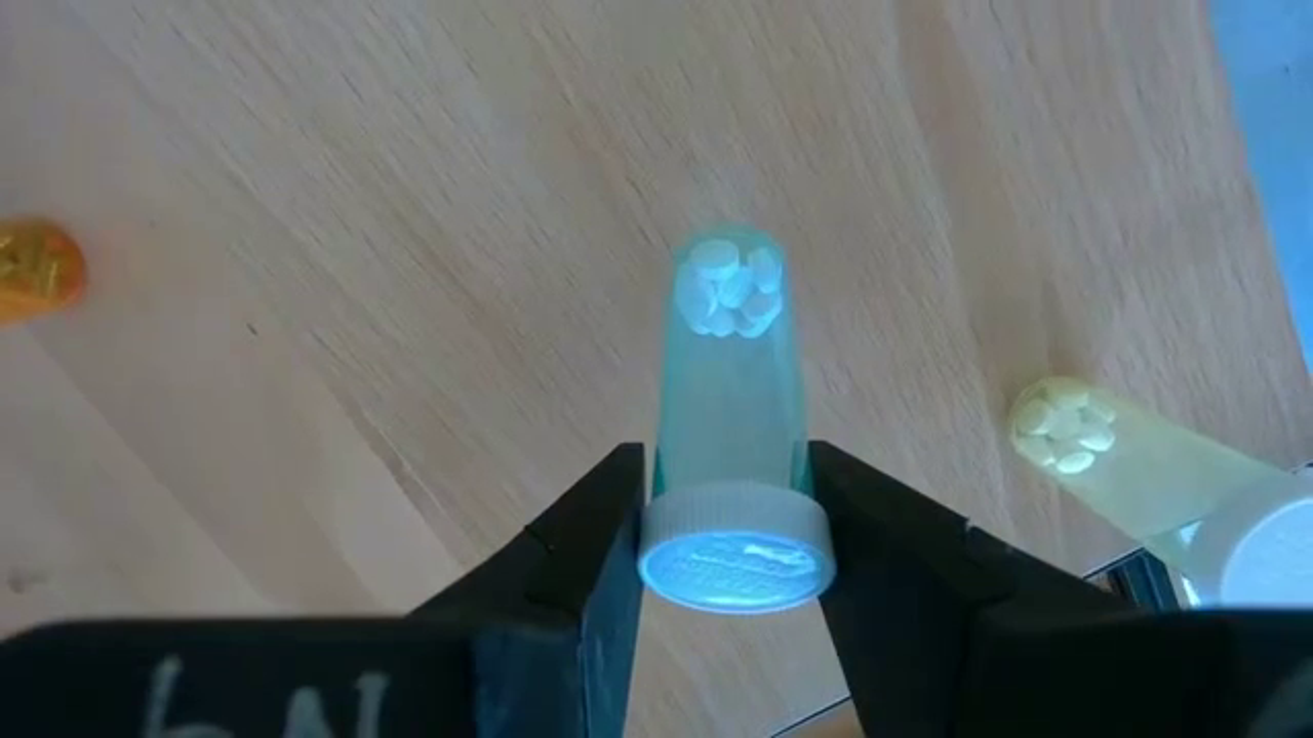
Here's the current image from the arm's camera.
**Imagine the robot picked up the orange bottle and placed it at the white cap near (735, 554). Would it have moved the object closer to the camera or farther from the camera? Answer in JSON.**
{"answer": "closer"}

**Should the white cap near (735, 554) go down or up in the frame in order to reach the orange bottle? Answer in JSON.**
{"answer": "up"}

**Relative to the orange bottle, tell me if the white cap near (735, 554) is right or left in the image. Answer in JSON.**
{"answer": "right"}

